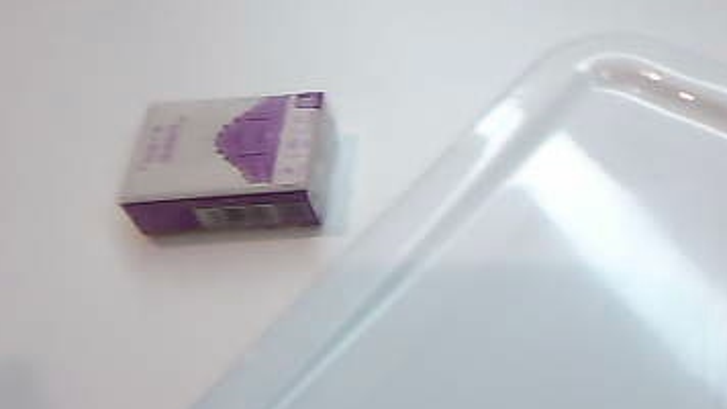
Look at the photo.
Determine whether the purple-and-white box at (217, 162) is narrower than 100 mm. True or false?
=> true
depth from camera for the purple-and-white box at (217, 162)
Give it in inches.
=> 14.1 in
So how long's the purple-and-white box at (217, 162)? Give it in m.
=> 0.078 m
